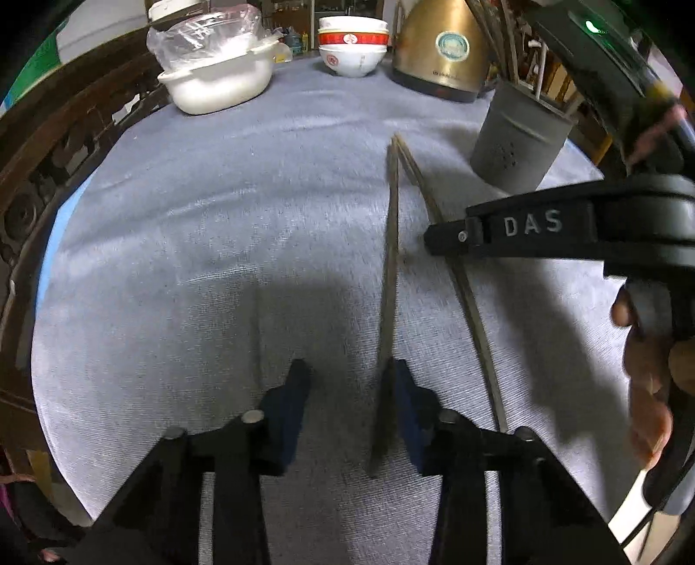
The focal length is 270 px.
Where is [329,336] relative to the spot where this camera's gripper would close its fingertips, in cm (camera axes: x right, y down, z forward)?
(-0.9, -1.5, 0.5)

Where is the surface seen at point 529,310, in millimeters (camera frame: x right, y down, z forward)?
(122, 8, 148)

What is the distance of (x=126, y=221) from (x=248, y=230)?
132mm

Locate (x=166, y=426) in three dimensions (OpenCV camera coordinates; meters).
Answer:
(-0.097, 0.069, 0.107)

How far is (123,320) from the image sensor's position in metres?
0.131

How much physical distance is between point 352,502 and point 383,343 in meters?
0.082

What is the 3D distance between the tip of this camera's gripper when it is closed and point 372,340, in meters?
0.019

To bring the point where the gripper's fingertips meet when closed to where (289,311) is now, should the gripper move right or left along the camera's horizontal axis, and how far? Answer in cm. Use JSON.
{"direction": "left", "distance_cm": 3.1}

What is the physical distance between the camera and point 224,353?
129mm

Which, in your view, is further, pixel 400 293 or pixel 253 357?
pixel 400 293

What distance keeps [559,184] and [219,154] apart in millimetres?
387

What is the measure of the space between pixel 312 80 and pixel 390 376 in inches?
17.56

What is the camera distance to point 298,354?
0.131 metres

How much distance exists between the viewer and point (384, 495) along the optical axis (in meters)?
0.101

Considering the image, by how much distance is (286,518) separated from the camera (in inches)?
3.64

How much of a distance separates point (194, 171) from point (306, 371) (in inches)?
8.32

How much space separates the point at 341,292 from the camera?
0.484 feet

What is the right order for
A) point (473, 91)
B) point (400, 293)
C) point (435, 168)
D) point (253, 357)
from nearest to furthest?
point (253, 357)
point (400, 293)
point (435, 168)
point (473, 91)

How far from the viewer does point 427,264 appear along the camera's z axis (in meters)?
0.159

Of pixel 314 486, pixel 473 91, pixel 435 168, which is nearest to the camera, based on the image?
pixel 314 486

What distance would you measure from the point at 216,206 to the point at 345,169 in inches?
4.15

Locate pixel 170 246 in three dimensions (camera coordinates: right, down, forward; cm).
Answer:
(-12.5, -3.7, 15.8)

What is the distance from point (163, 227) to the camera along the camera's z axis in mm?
165

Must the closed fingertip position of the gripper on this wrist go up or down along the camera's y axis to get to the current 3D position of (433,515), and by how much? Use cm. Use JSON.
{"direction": "down", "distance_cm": 7.3}

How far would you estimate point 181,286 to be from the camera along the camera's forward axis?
14.4cm
